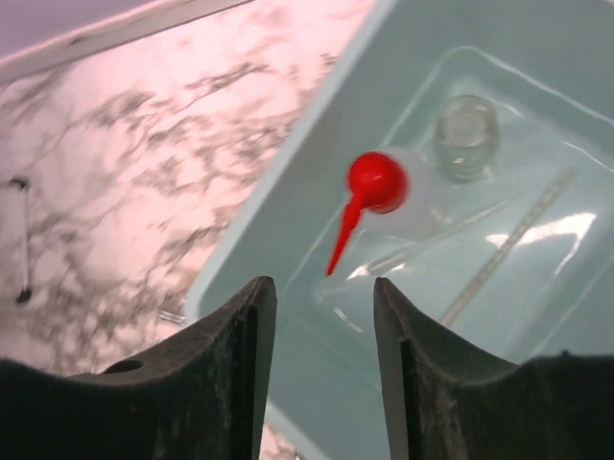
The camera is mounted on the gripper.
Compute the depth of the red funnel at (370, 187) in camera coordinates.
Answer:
22 centimeters.
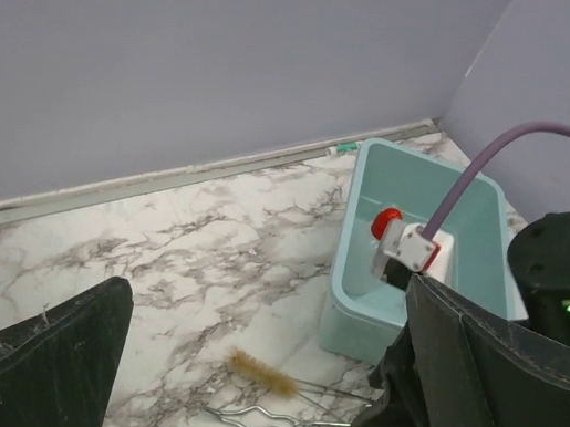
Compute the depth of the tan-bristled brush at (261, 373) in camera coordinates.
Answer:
55 centimeters.
